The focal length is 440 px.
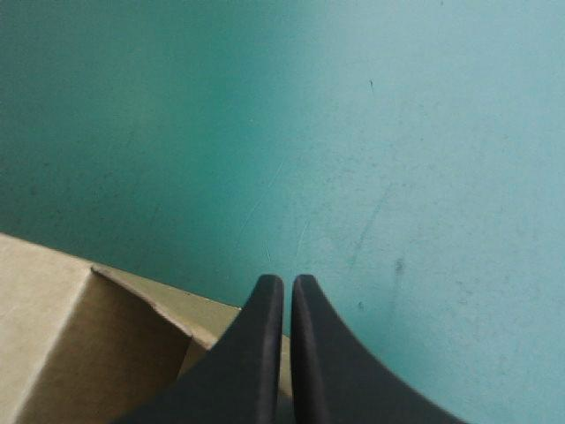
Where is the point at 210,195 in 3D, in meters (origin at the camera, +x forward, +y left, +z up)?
(0.352, 0.057, -0.003)

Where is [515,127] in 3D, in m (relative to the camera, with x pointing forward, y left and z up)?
(0.317, -0.168, 0.046)

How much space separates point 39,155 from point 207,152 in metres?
0.160

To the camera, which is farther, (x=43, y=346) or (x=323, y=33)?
(x=323, y=33)

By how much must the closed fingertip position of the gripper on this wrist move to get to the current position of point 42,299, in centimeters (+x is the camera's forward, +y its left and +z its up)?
(4.0, 9.0, -0.8)

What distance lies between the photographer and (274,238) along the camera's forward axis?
0.332 m

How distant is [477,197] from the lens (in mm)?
309

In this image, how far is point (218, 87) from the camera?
1.243 ft

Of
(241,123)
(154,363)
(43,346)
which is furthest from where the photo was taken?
(241,123)

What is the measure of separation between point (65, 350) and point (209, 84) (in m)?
0.267

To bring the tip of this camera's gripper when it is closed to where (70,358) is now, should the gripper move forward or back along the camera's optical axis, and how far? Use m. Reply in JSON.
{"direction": "forward", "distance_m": 0.044}

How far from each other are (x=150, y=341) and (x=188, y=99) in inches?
8.67

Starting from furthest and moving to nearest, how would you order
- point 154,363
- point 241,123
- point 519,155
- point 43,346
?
point 241,123 → point 519,155 → point 154,363 → point 43,346

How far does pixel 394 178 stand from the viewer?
1.067ft

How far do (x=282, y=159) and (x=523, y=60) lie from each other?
195 mm

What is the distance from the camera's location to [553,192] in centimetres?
30.0

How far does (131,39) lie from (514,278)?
0.377 metres

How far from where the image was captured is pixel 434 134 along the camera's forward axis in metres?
0.328

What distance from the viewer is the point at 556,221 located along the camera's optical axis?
29.4cm

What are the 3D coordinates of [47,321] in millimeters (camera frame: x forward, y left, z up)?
(160, 85, -47)

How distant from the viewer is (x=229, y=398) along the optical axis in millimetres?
65

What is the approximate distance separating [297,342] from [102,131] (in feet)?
1.140

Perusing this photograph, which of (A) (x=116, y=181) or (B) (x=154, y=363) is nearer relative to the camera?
(B) (x=154, y=363)

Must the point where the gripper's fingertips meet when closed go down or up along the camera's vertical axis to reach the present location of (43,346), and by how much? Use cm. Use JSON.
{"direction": "down", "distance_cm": 2.3}

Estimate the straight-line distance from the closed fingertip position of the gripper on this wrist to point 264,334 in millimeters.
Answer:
36

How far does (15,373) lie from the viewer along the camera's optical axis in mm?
153

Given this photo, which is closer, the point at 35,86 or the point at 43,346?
the point at 43,346
